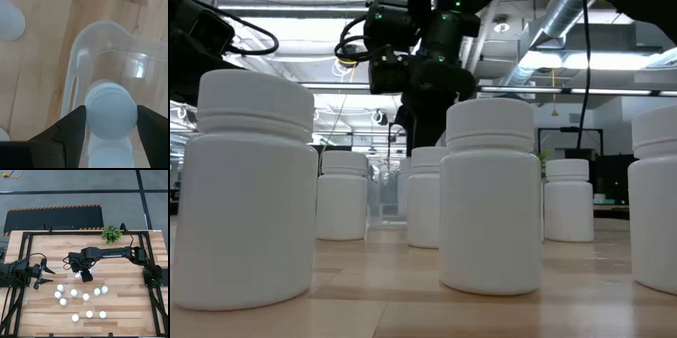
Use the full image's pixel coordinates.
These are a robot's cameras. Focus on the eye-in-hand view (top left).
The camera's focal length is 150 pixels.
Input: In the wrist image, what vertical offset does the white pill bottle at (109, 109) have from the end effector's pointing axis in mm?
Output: up 4
